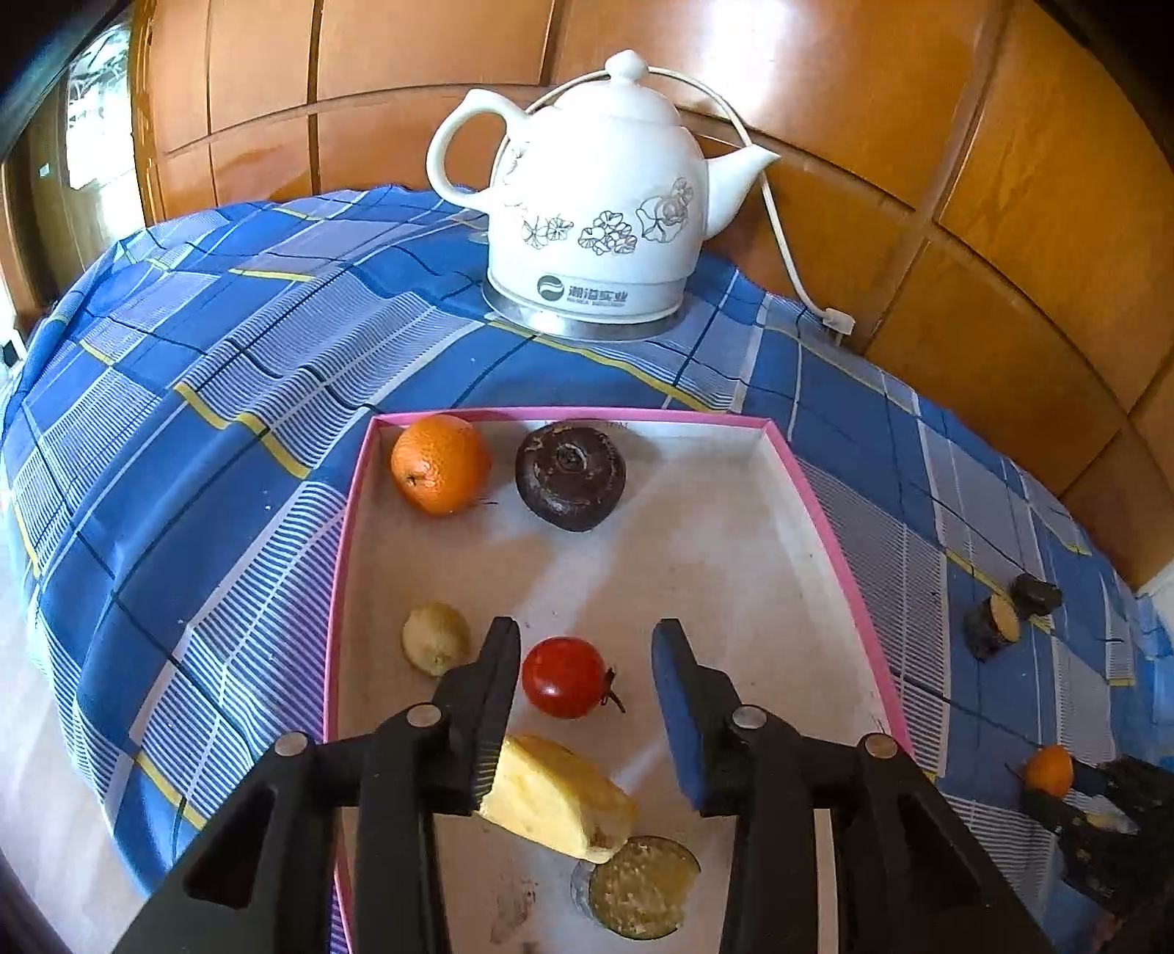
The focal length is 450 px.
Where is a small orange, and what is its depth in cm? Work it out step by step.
Position in the image: (442, 461)
Endpoints: (418, 420), (464, 507)
Size in pixels = √((464 - 418)² + (507 - 420)²) = 98 px
Actual size ≈ 3.8 cm
Depth = focal length · actual size / size in pixels = 450 · 3.8 / 98 = 17.4 cm
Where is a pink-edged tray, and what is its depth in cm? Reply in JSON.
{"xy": [719, 538], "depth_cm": 19.5}
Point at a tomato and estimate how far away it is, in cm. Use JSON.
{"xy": [564, 674], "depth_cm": 12.8}
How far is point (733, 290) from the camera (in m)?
0.381
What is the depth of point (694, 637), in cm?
16.6
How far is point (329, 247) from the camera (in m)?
0.342
